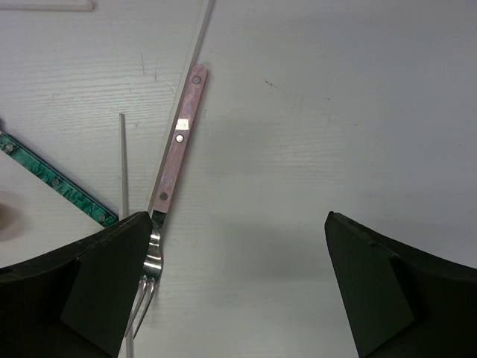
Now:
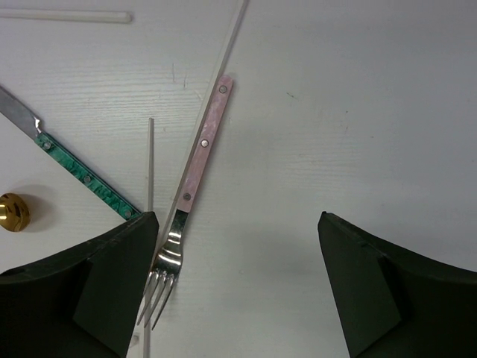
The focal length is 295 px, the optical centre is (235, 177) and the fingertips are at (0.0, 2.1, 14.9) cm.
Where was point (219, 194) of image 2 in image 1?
[198, 192]
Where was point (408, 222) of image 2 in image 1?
[397, 212]
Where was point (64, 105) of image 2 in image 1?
[25, 103]
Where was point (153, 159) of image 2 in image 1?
[126, 158]
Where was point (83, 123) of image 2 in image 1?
[48, 122]
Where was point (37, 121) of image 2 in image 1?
out of view
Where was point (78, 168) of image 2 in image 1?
[45, 171]
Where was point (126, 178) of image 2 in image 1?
[98, 179]
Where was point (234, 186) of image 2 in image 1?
[213, 182]
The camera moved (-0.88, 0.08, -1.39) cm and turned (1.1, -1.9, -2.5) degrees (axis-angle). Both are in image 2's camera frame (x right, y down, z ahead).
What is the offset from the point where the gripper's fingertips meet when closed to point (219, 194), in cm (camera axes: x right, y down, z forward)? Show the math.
Same point in image 1: (198, 192)
Lens distortion: small
Without the rotation = (198, 192) rotated by (-1.1, 1.9, 2.5) degrees = (207, 196)
Parallax in x = 207 - 219 = -12 px
Pixels from centre = 207 - 235 = -28 px
Depth = (focal length * move right - pixels from centre * move ahead) / parallax = (295 * (-0.88) - (-28) * (-1.39)) / (-12) = (-259.6 - 38.92) / (-12) = -298.52 / (-12) = 24.9 cm
Right of the camera = (x - centre x) * depth / focal length = (219 - 235) * 24.9 / 295 = -1.4 cm
Down from the camera = (y - centre y) * depth / focal length = (194 - 177) * 24.9 / 295 = 1.4 cm
From the fingertips = (right, down, depth) - fingertips = (-1.4, 1.4, 24.9) - (0.0, 2.1, 14.9) = (-1.4, -0.7, 10.0) cm
Would closing now pinch that exact spot? no
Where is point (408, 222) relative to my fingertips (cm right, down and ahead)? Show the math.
Same point in image 1: (397, 212)
Lens distortion: small
Without the rotation = (397, 212) rotated by (-1.1, 1.9, 2.5) degrees = (409, 226)
Parallax in y = 226 - 222 = 4 px, too small to triangulate
Depth by eye ~ 23.7 cm
Right of the camera ~ 14.1 cm
Down from the camera ~ 3.6 cm
From the fingertips = (right, down, depth) - fingertips = (14.1, 3.6, 23.7) - (0.0, 2.1, 14.9) = (14.1, 1.5, 8.8) cm
Would closing now pinch that exact spot? no
